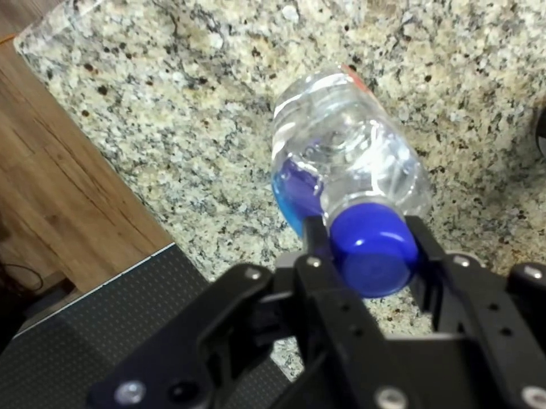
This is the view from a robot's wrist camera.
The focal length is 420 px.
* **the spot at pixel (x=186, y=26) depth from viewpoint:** 29.0 cm
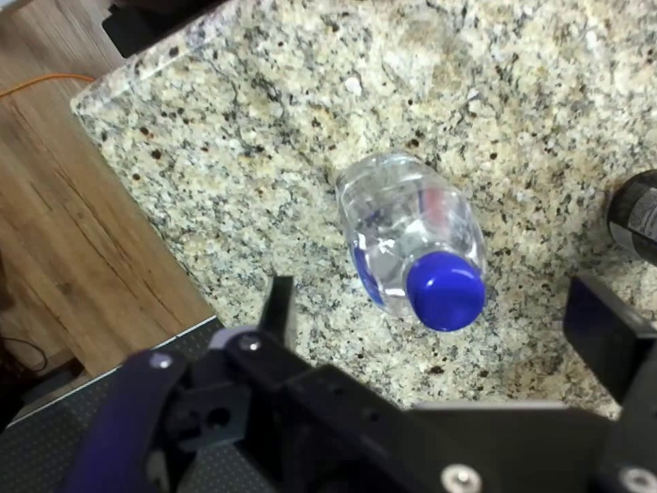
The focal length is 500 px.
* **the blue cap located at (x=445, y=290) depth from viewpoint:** 19.9 cm
